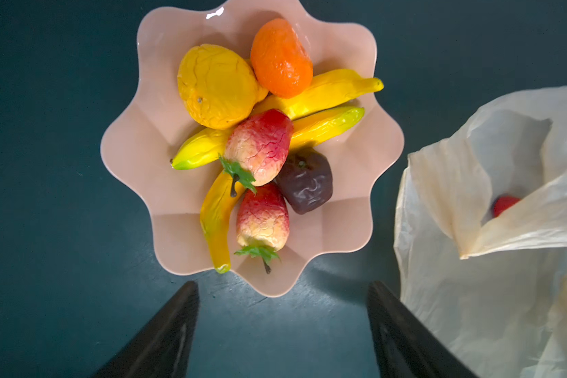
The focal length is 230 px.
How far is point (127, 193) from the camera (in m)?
0.23
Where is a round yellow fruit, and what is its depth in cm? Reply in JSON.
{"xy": [217, 85], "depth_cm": 17.0}
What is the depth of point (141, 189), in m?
0.19
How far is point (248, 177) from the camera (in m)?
0.18
